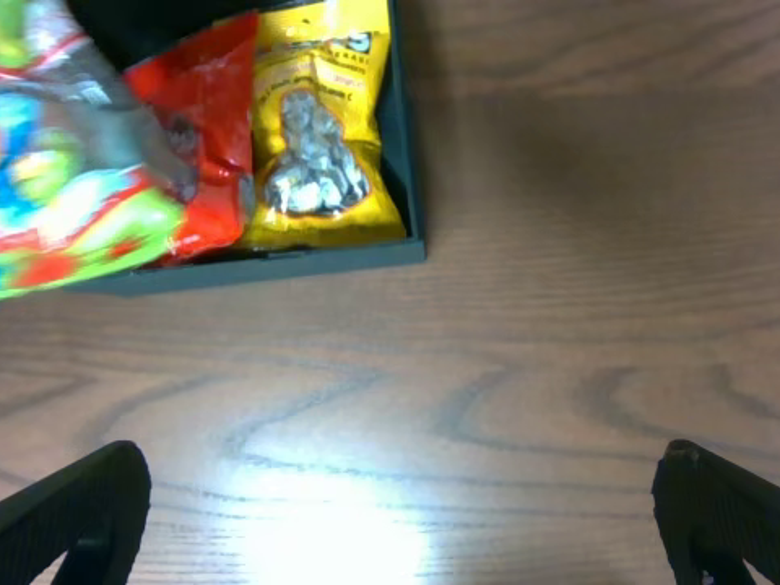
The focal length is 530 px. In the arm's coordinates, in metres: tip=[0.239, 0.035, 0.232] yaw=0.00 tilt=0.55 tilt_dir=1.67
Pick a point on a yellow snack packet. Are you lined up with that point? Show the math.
Yellow snack packet: at (327, 208)
Where the gripper would land: (422, 391)
Offset right in the image ≈ -0.055 m
Offset up in the image ≈ 0.107 m
Image right, in the arm's axes = (cos(yaw), sin(yaw)) = (cos(0.00), sin(0.00)) = (1.000, 0.000)
Image up, in the arm's axes = (-sin(yaw), cos(yaw)) = (0.000, 1.000)
Move = offset right × image right + offset up × image up = -0.055 × (1.000, 0.000) + 0.107 × (0.000, 1.000) = (-0.055, 0.107) m
New position = tip + move = (0.239, 0.035) + (-0.055, 0.107) = (0.184, 0.142) m
Length of the move = √((-0.055)² + 0.107²) = 0.120 m
Lined up (within 0.02 m)? 0.120 ≥ 0.02, so no
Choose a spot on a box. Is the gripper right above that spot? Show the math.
Box: at (135, 31)
Where the gripper would land: (422, 391)
Offset right in the image ≈ -0.190 m
Offset up in the image ≈ 0.234 m
Image right, in the arm's axes = (cos(yaw), sin(yaw)) = (cos(0.00), sin(0.00)) = (1.000, 0.000)
Image up, in the arm's axes = (-sin(yaw), cos(yaw)) = (0.000, 1.000)
Move = offset right × image right + offset up × image up = -0.190 × (1.000, 0.000) + 0.234 × (0.000, 1.000) = (-0.190, 0.234) m
New position = tip + move = (0.239, 0.035) + (-0.190, 0.234) = (0.049, 0.269) m
Length of the move = √((-0.190)² + 0.234²) = 0.301 m
Lined up (within 0.02 m)? 0.301 ≥ 0.02, so no
